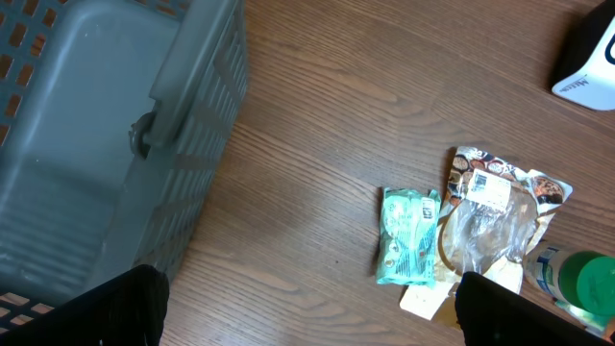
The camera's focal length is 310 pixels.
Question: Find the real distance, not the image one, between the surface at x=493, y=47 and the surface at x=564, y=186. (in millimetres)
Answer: around 204 mm

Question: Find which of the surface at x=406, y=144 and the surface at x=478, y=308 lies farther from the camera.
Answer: the surface at x=406, y=144

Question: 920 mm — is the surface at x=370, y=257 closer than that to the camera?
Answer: yes

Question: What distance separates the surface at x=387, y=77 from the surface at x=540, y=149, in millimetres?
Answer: around 232 mm

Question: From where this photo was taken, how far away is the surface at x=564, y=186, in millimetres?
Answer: around 385 mm

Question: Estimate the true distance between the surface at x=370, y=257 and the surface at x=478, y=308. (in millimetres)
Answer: around 336 mm

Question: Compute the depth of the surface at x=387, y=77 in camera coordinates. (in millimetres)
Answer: around 416 mm

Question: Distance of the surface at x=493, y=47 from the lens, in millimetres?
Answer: around 422 mm

